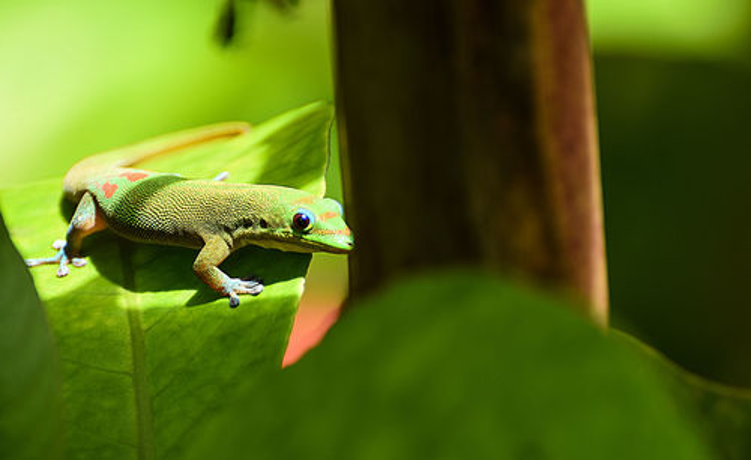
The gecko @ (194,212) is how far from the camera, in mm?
215 millimetres from the camera.
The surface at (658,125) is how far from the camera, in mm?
259 millimetres from the camera.
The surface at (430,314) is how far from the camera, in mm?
97 millimetres from the camera.
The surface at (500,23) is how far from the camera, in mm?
105 millimetres from the camera.
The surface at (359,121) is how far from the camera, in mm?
106 millimetres from the camera.
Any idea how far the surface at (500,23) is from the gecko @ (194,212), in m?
0.120 metres
